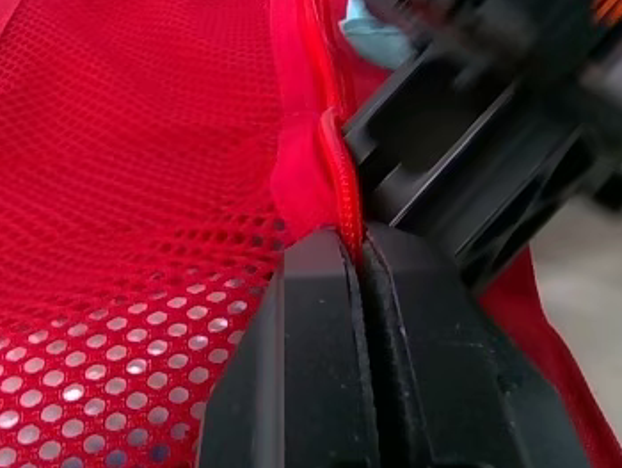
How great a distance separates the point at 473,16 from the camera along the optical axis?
0.102 metres

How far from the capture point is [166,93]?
0.572 ft

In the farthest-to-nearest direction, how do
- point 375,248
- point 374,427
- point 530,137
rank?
point 530,137
point 375,248
point 374,427

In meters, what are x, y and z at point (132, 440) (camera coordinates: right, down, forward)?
(-0.026, 0.030, 0.105)

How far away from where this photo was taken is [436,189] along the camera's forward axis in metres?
0.114

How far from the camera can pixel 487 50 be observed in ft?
0.348

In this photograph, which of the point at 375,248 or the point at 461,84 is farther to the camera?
the point at 461,84

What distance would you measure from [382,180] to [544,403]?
0.197 ft

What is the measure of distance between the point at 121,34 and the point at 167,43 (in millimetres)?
16

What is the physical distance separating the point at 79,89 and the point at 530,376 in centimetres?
14.8

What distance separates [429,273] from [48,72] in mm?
146

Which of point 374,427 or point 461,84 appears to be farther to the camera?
point 461,84

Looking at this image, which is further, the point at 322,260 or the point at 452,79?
the point at 452,79

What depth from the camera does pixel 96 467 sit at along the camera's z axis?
0.339ft

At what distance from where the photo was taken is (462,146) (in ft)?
0.370

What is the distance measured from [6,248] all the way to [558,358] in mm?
114

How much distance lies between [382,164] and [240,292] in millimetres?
33

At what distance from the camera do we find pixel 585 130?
0.109 m

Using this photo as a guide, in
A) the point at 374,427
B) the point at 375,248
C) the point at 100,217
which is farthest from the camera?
the point at 100,217

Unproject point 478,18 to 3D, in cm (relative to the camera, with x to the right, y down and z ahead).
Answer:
(2.5, -3.2, 10.1)

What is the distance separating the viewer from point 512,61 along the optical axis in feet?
0.339

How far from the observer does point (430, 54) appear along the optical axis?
12.3 cm

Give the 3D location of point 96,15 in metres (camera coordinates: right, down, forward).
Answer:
(-0.065, -0.066, 0.204)
